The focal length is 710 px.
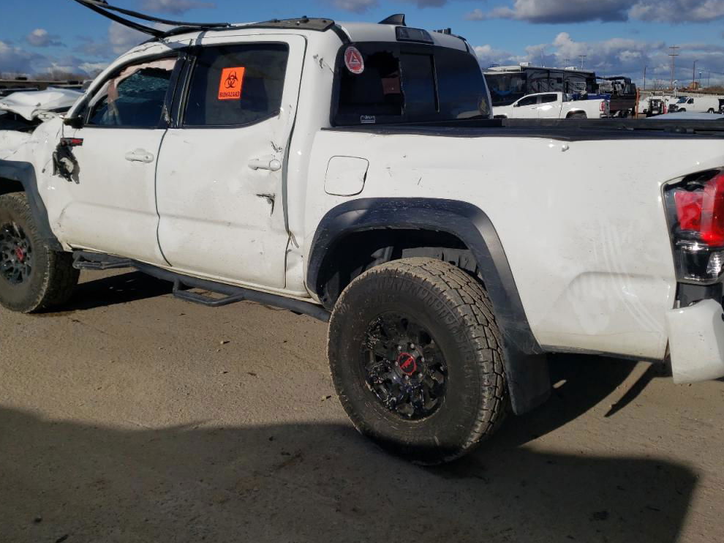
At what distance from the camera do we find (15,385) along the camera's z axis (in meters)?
4.10

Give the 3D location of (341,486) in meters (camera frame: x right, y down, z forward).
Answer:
(-0.08, 0.90, 3.02)

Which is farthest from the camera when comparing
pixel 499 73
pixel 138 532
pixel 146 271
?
pixel 499 73

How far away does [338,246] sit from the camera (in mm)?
3346

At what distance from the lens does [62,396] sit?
3.94m

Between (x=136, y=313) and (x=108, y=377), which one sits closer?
(x=108, y=377)

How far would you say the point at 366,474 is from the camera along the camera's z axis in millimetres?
3107

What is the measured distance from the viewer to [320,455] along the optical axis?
3.27 m

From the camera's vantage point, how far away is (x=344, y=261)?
3.47 m

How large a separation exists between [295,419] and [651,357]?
1.81 m

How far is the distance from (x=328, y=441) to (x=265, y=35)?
2.09 m

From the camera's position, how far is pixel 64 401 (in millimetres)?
3878

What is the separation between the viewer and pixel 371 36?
12.5 ft

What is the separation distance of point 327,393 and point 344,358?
2.29 feet

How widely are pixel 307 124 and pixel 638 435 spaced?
7.12ft

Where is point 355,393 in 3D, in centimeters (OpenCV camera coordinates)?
(-3, 56, 329)

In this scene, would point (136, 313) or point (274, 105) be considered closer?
point (274, 105)

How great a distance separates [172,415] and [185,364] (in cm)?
68

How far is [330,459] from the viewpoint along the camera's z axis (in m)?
3.23

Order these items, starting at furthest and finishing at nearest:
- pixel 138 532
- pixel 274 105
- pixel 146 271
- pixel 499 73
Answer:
1. pixel 499 73
2. pixel 146 271
3. pixel 274 105
4. pixel 138 532

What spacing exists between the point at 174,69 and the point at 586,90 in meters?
32.8

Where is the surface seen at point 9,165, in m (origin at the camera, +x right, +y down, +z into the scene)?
(-2.45, -0.74, 5.02)
